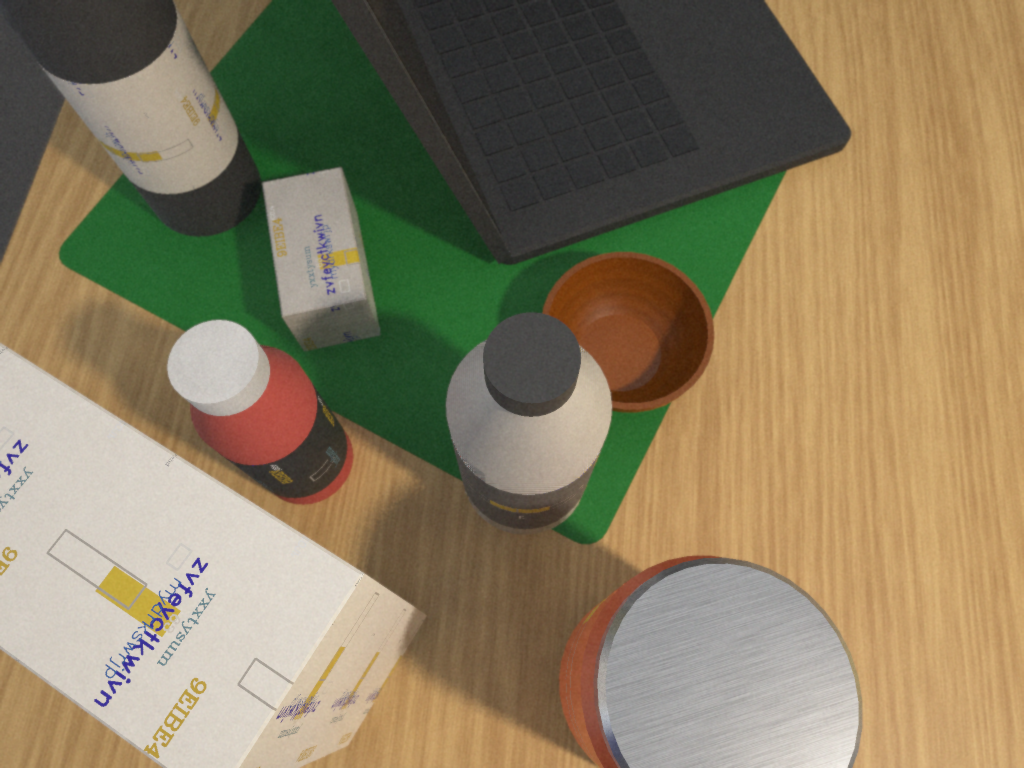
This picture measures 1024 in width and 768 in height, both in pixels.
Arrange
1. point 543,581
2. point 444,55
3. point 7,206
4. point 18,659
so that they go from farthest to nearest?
point 7,206
point 444,55
point 543,581
point 18,659

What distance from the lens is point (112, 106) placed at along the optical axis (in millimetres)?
320

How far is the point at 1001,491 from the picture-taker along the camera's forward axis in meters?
0.367

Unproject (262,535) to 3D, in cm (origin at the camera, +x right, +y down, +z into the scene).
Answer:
(-6.6, 4.0, 20.1)

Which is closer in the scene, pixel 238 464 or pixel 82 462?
pixel 82 462

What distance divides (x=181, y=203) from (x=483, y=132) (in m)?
0.163

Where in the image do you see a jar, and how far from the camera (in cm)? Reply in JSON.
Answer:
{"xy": [711, 673], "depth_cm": 21.1}

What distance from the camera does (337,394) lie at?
38.3 centimetres

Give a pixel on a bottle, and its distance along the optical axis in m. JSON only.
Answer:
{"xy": [527, 423], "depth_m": 0.246}

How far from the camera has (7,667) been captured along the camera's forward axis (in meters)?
0.339

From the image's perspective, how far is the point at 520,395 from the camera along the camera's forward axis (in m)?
0.229

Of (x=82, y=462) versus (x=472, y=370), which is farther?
(x=472, y=370)

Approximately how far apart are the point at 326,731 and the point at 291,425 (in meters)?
0.108

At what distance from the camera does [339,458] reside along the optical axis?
0.346m

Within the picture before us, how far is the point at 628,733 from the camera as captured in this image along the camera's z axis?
206 millimetres

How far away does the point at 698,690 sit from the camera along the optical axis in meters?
0.210

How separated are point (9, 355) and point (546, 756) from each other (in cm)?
25.4

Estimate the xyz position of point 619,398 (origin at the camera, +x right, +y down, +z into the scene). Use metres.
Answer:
(0.052, 0.007, 0.374)

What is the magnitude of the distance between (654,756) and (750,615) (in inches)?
1.83
